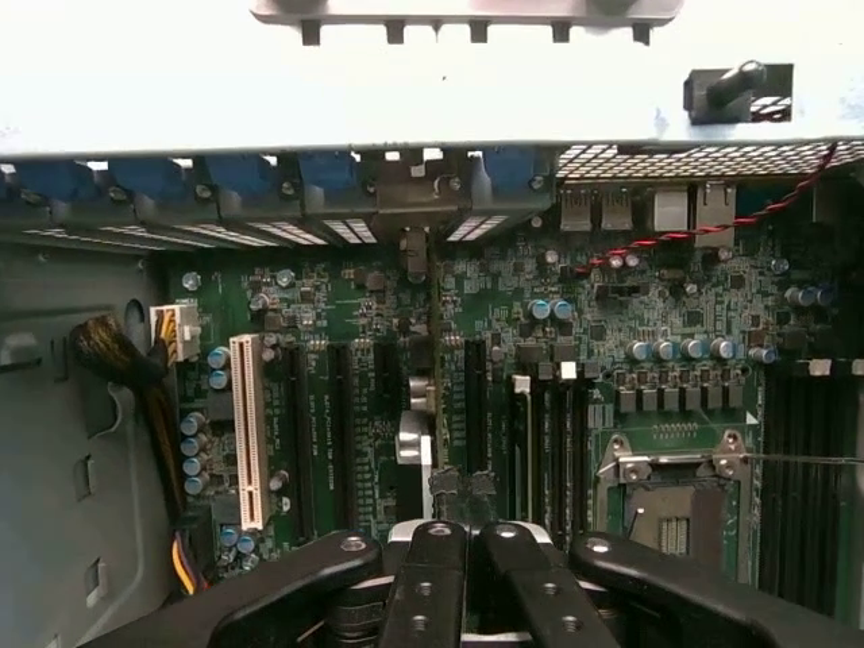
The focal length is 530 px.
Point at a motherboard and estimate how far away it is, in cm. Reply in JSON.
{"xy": [502, 378], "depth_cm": 24.6}
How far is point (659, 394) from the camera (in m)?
0.246
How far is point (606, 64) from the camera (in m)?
0.090
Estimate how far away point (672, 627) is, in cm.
8.8
